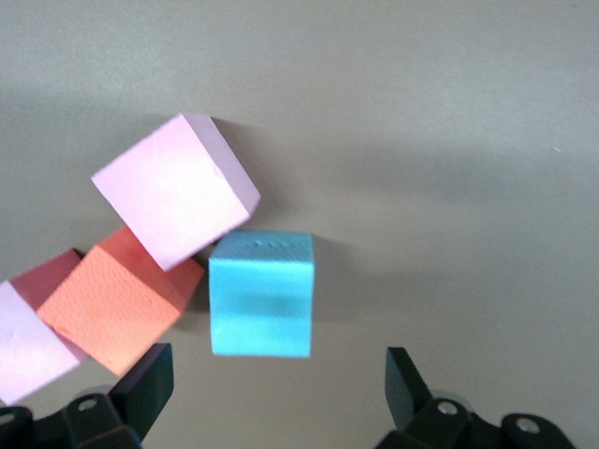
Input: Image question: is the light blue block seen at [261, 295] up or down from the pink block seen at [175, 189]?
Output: Down.
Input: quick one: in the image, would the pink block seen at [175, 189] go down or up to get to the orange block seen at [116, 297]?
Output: Down.
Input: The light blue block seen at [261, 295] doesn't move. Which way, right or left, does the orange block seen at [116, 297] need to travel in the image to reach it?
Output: Right.
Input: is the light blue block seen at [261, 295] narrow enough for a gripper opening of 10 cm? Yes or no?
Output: Yes.
